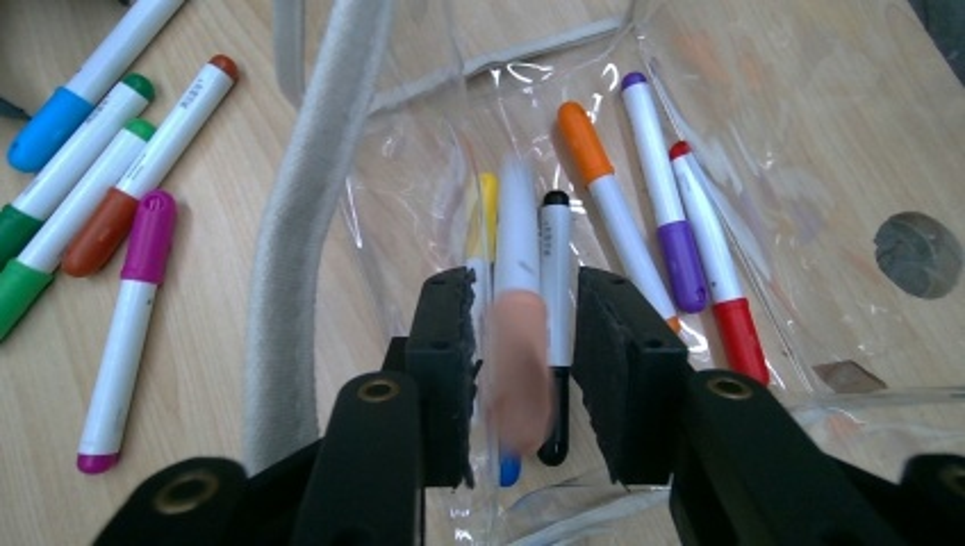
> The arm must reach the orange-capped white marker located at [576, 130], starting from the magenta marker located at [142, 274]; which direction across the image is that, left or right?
right
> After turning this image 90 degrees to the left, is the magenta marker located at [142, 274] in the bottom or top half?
bottom
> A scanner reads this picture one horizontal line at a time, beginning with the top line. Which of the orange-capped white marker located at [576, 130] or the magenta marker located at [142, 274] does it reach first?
the orange-capped white marker
